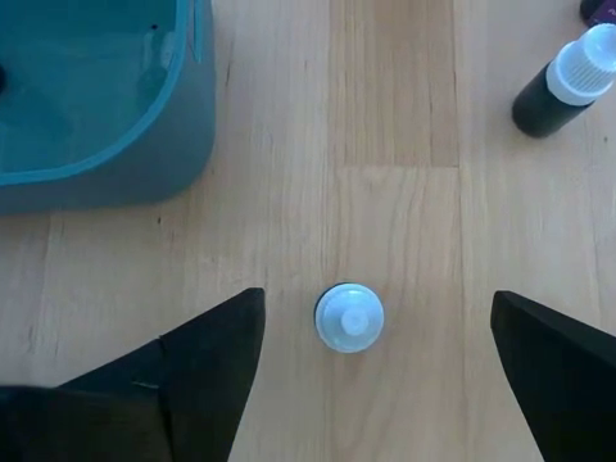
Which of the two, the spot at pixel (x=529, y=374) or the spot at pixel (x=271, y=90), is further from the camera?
the spot at pixel (x=271, y=90)
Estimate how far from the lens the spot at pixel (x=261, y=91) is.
5.9 inches
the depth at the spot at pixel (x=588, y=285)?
5.3 inches
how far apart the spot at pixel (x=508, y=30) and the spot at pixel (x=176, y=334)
6.1 inches
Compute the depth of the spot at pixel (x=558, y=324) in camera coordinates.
3.1 inches
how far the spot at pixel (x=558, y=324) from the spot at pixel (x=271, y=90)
4.6 inches
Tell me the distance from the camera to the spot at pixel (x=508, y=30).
5.9 inches
